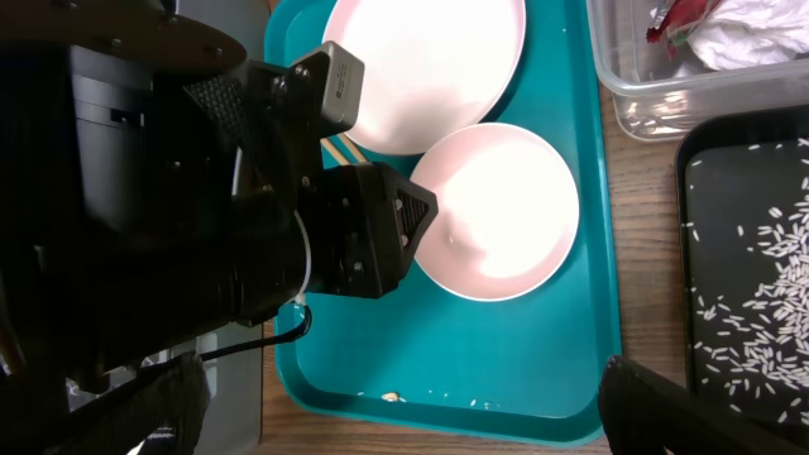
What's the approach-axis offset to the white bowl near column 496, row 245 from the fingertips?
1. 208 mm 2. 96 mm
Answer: 1
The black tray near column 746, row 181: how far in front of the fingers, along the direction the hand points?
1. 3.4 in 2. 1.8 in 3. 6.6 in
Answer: 3
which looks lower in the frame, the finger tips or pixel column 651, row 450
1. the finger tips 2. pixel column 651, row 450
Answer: 2
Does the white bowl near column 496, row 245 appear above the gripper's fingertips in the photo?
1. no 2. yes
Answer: 2
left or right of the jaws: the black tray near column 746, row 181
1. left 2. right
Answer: 2
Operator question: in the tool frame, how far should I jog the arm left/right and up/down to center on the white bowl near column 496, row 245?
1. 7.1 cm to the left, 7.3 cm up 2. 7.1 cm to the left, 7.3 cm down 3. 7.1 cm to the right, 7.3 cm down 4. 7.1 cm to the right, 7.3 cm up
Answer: 3
